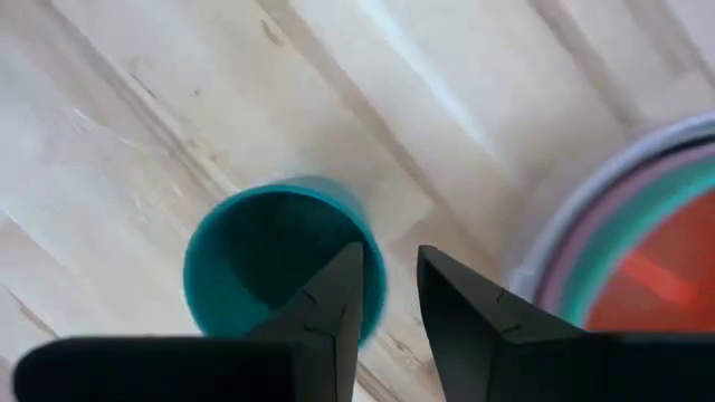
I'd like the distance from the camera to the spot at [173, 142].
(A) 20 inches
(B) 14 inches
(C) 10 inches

C

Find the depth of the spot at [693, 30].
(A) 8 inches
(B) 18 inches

A

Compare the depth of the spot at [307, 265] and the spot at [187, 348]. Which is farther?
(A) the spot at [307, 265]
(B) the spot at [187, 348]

A

